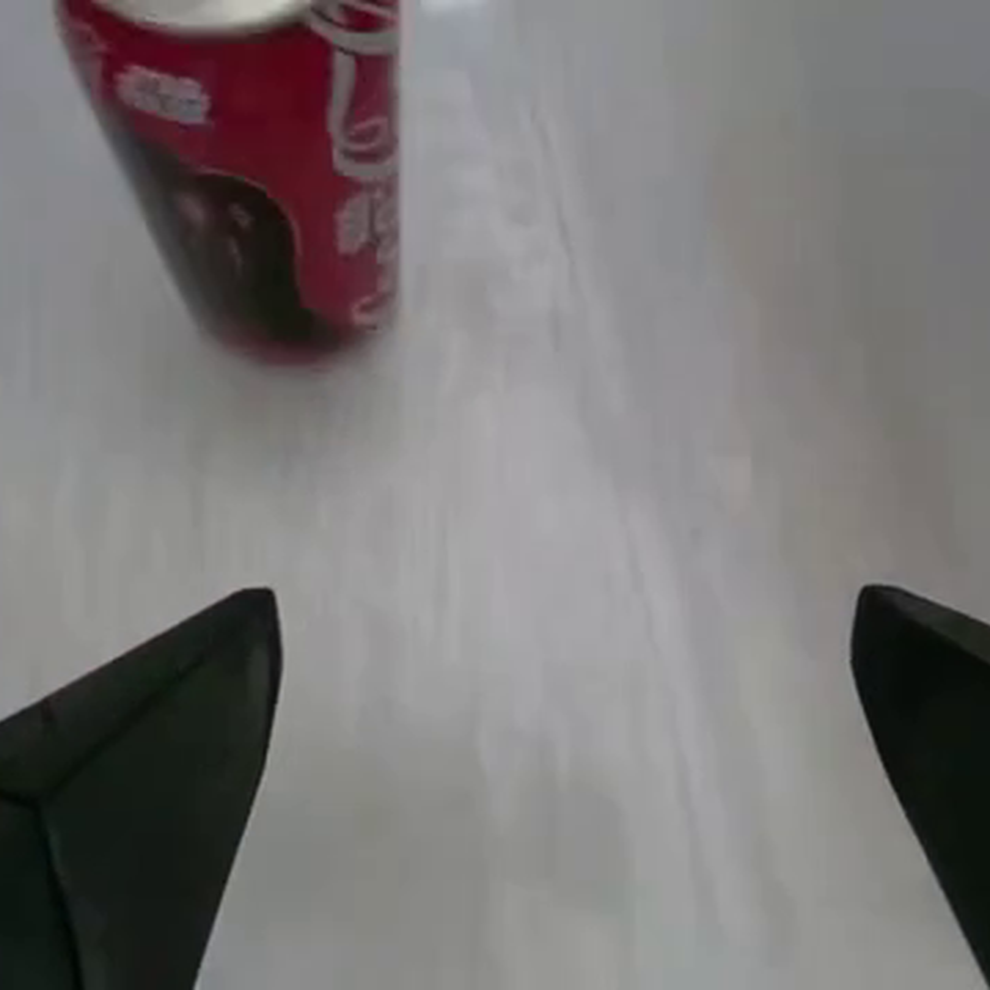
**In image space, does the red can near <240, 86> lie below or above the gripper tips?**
above

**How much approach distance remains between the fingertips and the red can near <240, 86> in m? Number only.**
0.078

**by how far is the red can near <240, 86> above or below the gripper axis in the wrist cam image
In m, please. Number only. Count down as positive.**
-0.068

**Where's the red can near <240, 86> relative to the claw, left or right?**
left

